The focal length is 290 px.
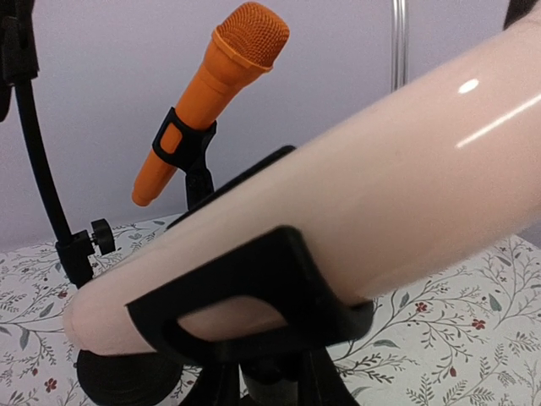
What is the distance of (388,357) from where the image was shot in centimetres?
23.4

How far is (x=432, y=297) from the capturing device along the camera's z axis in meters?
0.30

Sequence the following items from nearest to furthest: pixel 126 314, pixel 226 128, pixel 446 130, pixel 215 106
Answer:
pixel 446 130, pixel 126 314, pixel 215 106, pixel 226 128

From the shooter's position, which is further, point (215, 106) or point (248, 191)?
point (215, 106)

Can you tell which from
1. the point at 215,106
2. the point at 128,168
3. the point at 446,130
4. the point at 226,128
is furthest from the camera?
the point at 226,128

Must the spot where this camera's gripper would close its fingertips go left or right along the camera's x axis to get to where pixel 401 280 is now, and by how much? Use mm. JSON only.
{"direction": "right", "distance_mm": 21}

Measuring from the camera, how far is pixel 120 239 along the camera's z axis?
0.45 meters

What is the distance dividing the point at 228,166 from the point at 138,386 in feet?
1.41

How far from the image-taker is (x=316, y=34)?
0.53 meters

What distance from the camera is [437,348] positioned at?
23.1 centimetres

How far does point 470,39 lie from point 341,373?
2.259 feet

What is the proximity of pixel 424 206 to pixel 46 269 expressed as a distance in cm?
51.5

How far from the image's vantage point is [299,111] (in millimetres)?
576

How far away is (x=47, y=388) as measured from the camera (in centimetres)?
18.6

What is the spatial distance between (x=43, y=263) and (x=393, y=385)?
52.2cm

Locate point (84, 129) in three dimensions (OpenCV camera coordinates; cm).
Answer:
(-32.1, -12.1, 42.7)

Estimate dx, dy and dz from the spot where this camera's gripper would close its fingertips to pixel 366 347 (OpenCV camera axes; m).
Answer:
(0.097, 0.095, 0.155)

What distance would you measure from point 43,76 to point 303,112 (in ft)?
1.68

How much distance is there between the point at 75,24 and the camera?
35.3 cm

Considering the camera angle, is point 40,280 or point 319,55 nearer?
point 40,280

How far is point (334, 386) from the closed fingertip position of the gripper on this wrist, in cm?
4.0

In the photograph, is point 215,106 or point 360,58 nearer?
point 215,106

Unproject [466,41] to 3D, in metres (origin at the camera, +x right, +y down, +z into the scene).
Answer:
(0.437, -0.347, 0.467)

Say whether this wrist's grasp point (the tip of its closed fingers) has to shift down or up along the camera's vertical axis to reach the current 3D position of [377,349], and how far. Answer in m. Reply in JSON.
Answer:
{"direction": "down", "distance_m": 0.097}

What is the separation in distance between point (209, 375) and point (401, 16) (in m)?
0.78

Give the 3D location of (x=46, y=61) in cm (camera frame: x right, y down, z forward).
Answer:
(-38.0, -23.6, 35.3)

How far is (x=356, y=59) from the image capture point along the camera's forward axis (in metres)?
0.58
